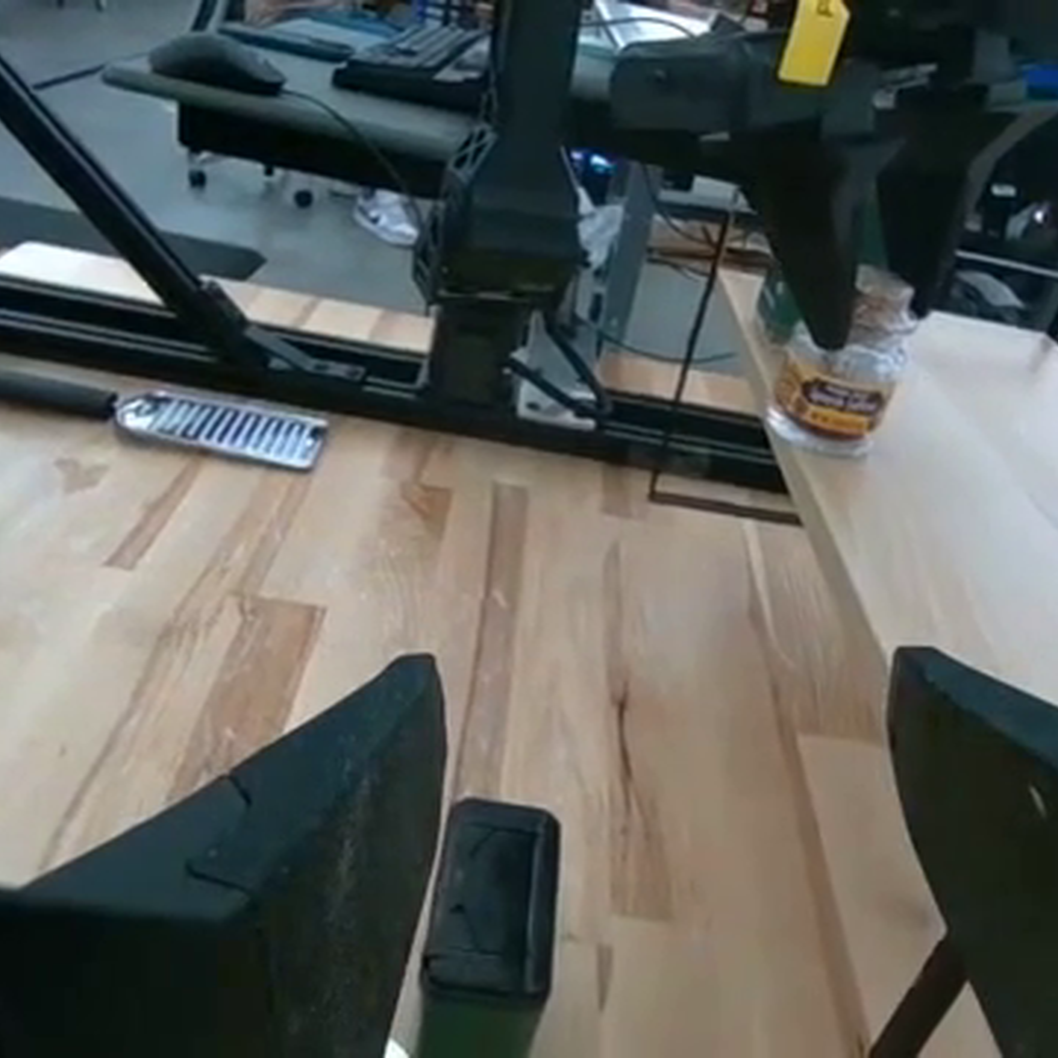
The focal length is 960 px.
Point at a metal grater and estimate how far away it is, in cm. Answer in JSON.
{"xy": [263, 436], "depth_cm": 55.7}
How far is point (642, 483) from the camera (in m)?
0.609
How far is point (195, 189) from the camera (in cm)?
332.5
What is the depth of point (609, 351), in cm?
75.7
